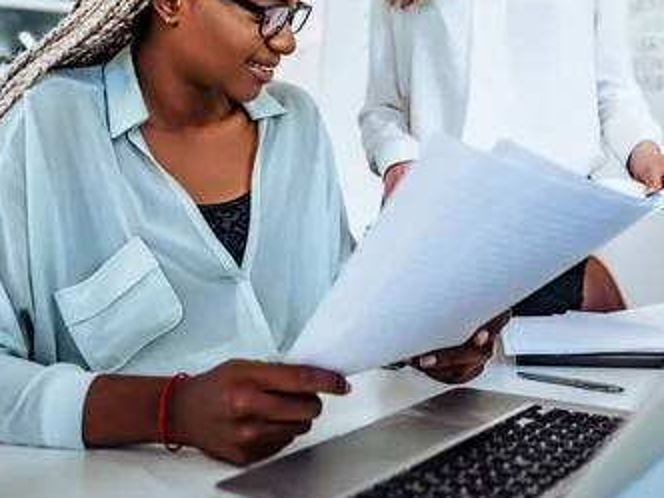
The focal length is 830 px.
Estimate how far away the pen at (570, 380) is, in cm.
87.1
